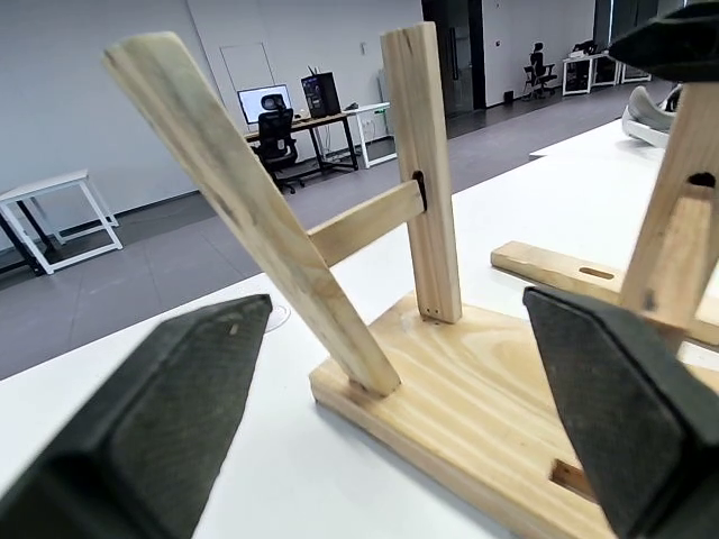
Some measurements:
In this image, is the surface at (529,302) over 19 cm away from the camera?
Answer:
no
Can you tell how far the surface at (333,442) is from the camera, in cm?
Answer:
24.6
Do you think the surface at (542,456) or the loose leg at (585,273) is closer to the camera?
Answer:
surface at (542,456)
